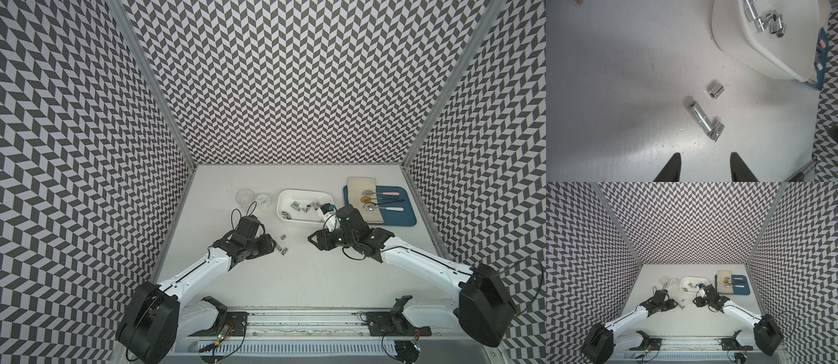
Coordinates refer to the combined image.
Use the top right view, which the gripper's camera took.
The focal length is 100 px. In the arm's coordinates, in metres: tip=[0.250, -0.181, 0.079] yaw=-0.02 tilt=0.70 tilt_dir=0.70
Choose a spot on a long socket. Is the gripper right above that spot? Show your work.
Long socket: pixel (700, 117)
Spot straight below the gripper: (676, 132)
Error right in the picture ≈ 0.031 m
Error up in the picture ≈ 0.020 m
Picture right, in the arm's axes = (cos(yaw), sin(yaw)) = (cos(-0.02), sin(-0.02)) = (1.000, -0.020)
Picture up, in the arm's axes = (-sin(yaw), cos(yaw)) = (0.020, 1.000)
Move = error right × picture right + error up × picture up = 0.031 × (1.000, -0.020) + 0.020 × (0.020, 1.000) = (0.031, 0.019) m
New position = tip + move = (0.250, -0.181) + (0.031, 0.019) = (0.281, -0.162) m
Length of the move = √(0.031² + 0.019²) = 0.036 m
Lined up (within 0.02 m)? 0.036 ≥ 0.02, so no
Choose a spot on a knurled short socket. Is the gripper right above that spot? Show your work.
Knurled short socket: pixel (716, 132)
Spot straight below the gripper: (676, 132)
Error right in the picture ≈ 0.064 m
Error up in the picture ≈ -0.009 m
Picture right, in the arm's axes = (cos(yaw), sin(yaw)) = (cos(-0.02), sin(-0.02)) = (1.000, -0.020)
Picture up, in the arm's axes = (-sin(yaw), cos(yaw)) = (0.020, 1.000)
Move = error right × picture right + error up × picture up = 0.064 × (1.000, -0.020) + (-0.009) × (0.020, 1.000) = (0.064, -0.010) m
New position = tip + move = (0.250, -0.181) + (0.064, -0.010) = (0.314, -0.191) m
Length of the move = √(0.064² + (-0.010)²) = 0.065 m
Lined up (within 0.02 m)? 0.065 ≥ 0.02, so no
